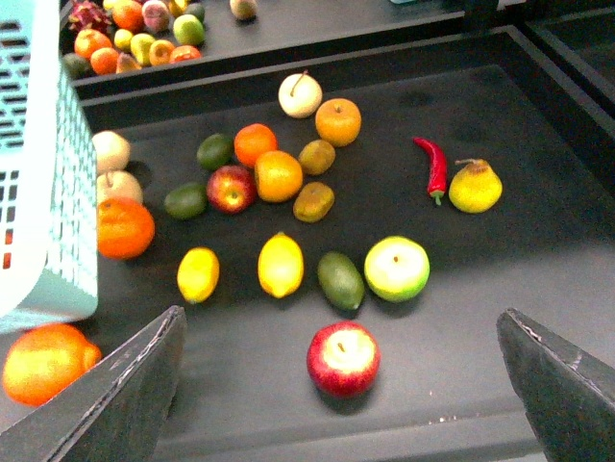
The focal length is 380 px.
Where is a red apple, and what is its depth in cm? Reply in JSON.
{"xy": [344, 358], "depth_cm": 41.6}
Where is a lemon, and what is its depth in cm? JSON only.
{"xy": [280, 265], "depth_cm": 52.3}
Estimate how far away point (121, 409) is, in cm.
7.1
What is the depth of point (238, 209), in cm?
64.9
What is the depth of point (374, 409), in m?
0.44
